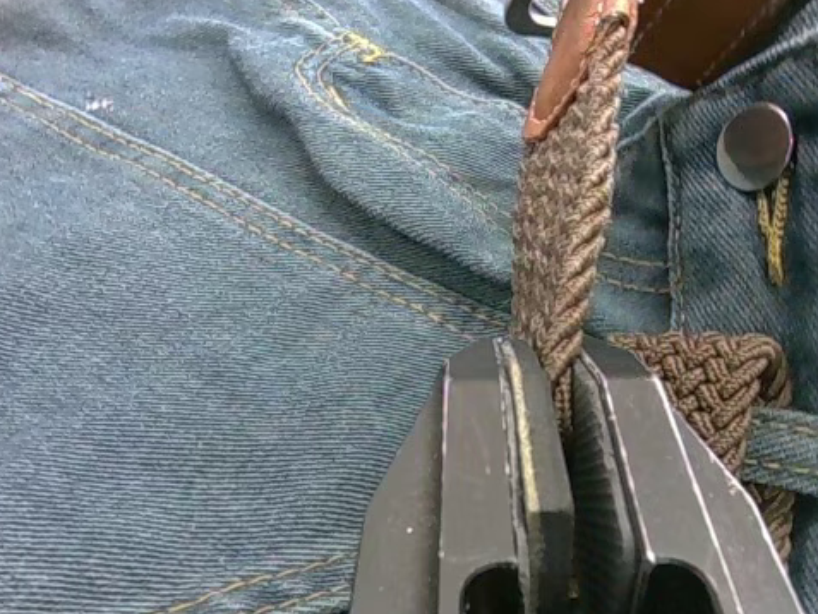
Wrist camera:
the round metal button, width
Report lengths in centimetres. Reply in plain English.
To grasp the round metal button, the gripper must open about 1.6 cm.
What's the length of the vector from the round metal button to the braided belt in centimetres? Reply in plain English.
The segment joining the round metal button and the braided belt has a length of 5.8 cm.
